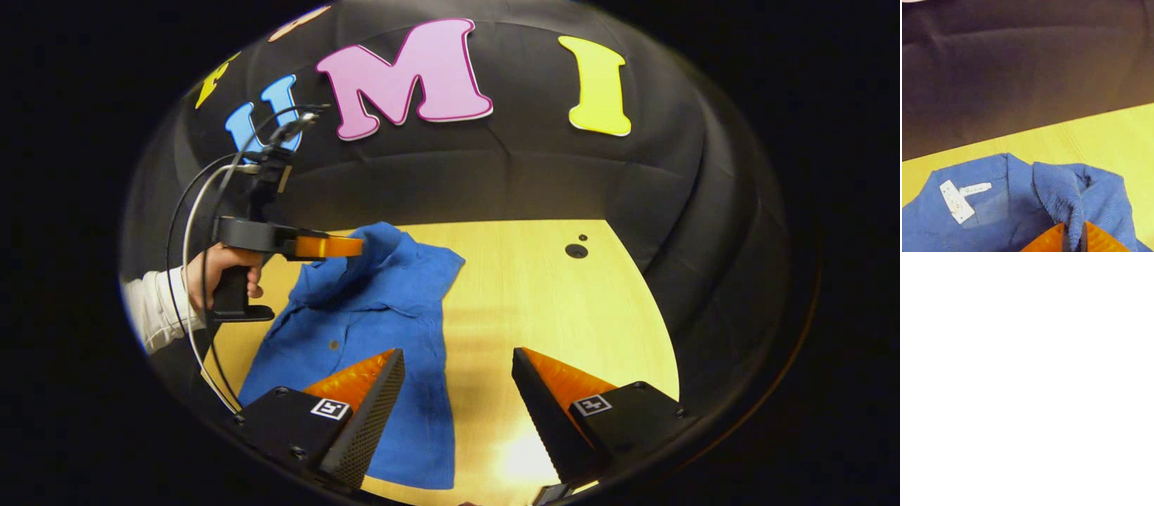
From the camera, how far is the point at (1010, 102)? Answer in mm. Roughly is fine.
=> Approximately 332 mm.
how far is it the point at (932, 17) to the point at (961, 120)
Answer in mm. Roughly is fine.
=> Approximately 180 mm.
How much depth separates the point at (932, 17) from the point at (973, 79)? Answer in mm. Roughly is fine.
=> Approximately 83 mm.
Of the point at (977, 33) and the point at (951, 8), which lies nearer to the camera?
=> The point at (951, 8).
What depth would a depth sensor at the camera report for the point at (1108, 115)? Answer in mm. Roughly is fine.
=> Approximately 424 mm.
